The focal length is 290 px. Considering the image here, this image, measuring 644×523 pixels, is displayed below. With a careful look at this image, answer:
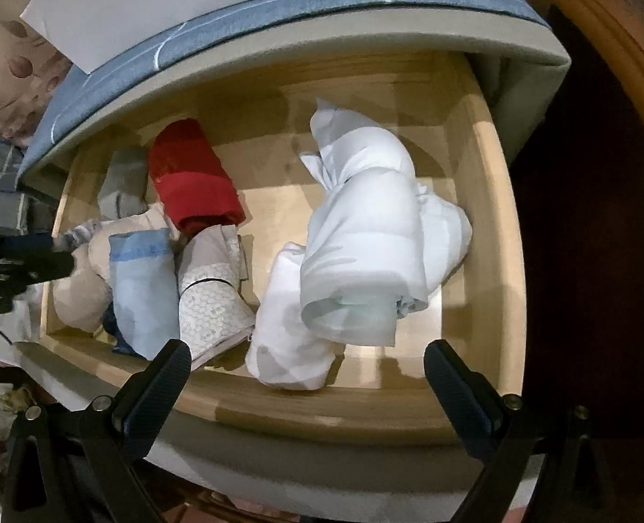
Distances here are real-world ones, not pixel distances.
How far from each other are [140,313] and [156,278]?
0.029 meters

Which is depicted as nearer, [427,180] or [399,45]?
[399,45]

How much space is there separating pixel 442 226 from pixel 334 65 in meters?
0.180

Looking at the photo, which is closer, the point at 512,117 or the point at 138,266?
the point at 512,117

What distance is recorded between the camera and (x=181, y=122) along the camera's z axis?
8.92 inches

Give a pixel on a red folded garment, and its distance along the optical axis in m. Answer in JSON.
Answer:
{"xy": [193, 176], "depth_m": 0.210}

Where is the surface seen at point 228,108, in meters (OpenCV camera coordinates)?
(-0.100, -0.168, 0.270)

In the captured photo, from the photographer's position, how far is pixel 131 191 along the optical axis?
0.242 meters

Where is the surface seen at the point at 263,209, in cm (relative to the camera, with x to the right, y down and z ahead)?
(-4.9, -4.4, 23.5)

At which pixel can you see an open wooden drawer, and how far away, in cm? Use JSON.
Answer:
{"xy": [475, 204], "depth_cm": 16.0}

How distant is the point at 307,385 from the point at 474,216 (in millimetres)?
151

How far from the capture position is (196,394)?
0.146m

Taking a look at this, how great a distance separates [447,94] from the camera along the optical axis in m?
0.182

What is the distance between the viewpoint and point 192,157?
0.219 metres

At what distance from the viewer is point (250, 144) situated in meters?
0.252

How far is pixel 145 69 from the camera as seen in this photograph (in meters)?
0.113

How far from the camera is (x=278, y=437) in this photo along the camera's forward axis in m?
0.127

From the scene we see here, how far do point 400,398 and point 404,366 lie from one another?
32 millimetres

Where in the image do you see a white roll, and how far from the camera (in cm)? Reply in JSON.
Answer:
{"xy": [290, 340], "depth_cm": 15.8}

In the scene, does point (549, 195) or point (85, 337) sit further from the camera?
point (85, 337)
